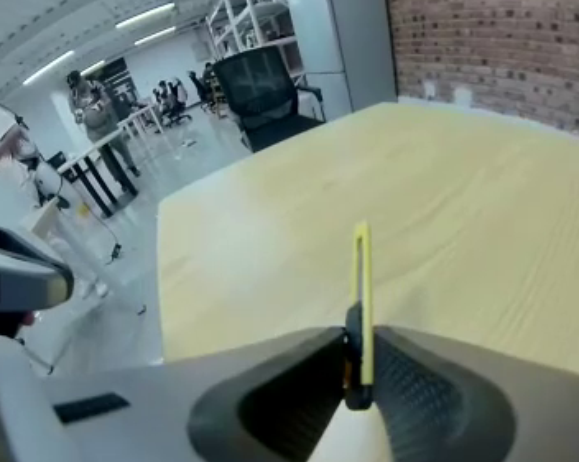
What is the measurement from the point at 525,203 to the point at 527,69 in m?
1.370

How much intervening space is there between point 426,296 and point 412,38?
1.924 m

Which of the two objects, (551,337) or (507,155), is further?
(507,155)

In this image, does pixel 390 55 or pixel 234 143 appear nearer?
pixel 390 55

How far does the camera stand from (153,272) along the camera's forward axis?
1.661m

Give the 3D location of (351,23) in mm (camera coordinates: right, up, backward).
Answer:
(315, 1324, -1240)

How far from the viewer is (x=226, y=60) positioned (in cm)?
140.8

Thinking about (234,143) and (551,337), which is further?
(234,143)

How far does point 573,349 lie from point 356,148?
381 millimetres

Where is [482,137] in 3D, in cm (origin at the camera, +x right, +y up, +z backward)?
(29.9, 14.8, -29.4)

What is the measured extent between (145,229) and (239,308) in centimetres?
226.9

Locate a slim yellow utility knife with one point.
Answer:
(362,272)

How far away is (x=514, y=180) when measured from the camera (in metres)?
0.206

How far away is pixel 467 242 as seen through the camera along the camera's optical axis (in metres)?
0.179

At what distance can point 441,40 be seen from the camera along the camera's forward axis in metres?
1.093

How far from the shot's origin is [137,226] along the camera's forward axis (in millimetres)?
2260

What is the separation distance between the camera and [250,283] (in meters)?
0.240

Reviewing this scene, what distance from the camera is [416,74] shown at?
4.693 ft
